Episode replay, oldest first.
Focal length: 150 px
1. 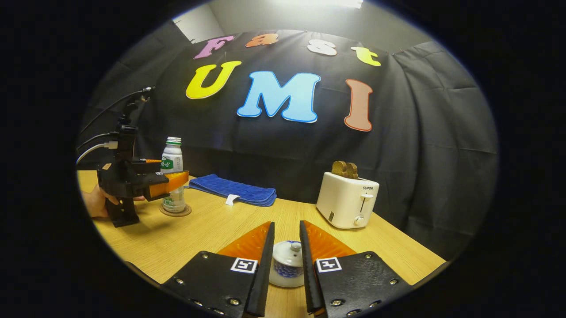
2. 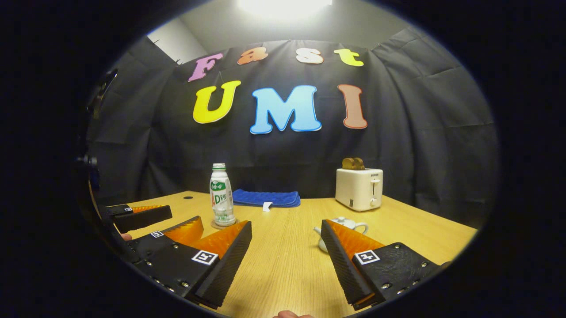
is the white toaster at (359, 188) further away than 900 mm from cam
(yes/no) No
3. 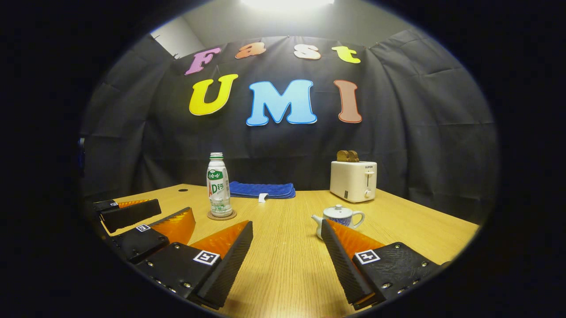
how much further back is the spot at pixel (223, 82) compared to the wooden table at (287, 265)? 497 mm
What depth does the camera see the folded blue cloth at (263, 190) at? 610 mm
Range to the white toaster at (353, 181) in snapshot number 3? 452 mm
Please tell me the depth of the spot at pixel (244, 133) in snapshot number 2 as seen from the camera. 694 mm
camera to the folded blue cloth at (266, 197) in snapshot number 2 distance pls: 623 mm
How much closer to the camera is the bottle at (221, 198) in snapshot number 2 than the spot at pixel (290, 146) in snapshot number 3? 350 mm
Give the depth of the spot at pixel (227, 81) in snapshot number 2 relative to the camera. 708 mm
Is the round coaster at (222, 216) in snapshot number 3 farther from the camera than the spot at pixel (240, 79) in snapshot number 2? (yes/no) No
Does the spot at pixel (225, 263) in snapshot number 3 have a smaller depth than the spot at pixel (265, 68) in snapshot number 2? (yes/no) Yes
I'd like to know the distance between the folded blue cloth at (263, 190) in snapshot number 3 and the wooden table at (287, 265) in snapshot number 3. 457 mm
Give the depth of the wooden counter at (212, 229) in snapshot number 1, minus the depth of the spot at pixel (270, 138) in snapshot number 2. -431 mm
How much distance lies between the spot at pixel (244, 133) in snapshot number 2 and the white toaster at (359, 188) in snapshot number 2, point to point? 598 mm
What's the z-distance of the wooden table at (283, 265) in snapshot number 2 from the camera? 188 mm
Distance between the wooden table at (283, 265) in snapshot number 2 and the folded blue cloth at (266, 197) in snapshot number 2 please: 442 mm
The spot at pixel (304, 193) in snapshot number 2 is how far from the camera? 699 mm
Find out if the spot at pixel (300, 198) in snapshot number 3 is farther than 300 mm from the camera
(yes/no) Yes
